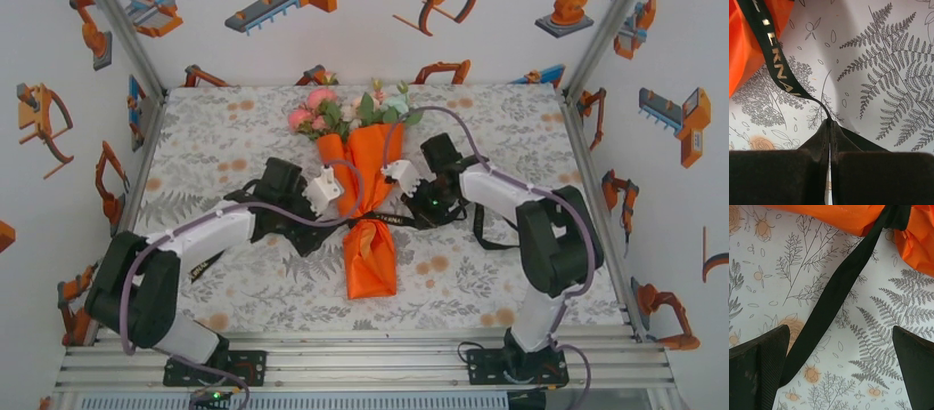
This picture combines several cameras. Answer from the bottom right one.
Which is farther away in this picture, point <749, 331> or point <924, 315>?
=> point <749, 331>
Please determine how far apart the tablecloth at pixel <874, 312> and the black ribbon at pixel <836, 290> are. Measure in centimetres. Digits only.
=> 5
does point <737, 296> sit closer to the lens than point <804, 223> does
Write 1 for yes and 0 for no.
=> 0
